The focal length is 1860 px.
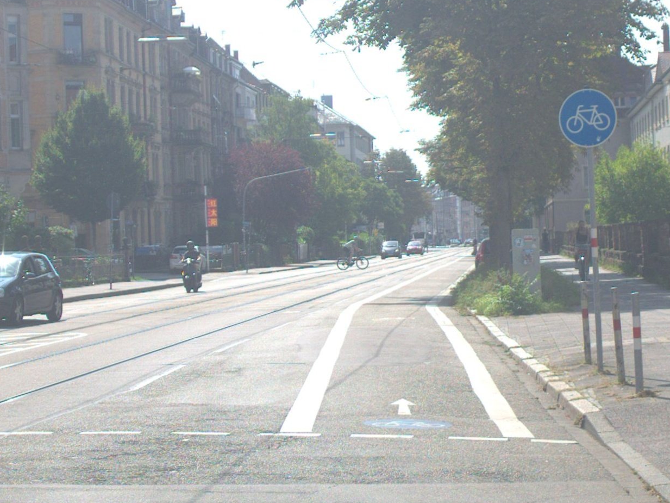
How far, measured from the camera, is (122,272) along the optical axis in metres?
74.9

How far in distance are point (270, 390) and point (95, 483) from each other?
679 centimetres

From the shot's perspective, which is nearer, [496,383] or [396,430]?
[396,430]

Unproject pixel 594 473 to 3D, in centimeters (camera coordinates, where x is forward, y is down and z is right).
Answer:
(1255, 149, 174)

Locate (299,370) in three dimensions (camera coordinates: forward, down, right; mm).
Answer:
(21044, 1335, -396)

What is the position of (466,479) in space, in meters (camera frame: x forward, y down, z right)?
(12.16, 1.47, 0.86)

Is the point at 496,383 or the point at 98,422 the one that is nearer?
the point at 98,422

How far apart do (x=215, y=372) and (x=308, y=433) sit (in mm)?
6422

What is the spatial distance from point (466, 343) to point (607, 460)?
12.2 metres

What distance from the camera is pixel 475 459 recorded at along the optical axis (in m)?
13.2

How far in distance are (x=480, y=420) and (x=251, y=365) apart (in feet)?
21.1

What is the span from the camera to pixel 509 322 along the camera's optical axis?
30.1 meters

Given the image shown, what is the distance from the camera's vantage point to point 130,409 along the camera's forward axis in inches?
667

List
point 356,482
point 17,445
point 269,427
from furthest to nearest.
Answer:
1. point 269,427
2. point 17,445
3. point 356,482

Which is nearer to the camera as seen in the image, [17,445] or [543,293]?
[17,445]

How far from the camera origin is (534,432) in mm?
14971

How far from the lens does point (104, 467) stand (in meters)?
12.6

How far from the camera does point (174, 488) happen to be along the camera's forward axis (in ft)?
38.3

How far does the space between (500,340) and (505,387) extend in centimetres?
738

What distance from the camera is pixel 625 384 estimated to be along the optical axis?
17.6 metres

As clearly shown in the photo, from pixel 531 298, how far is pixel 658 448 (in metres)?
20.0

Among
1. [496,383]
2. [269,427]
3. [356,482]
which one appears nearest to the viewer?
[356,482]

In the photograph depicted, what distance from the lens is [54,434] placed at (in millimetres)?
14786
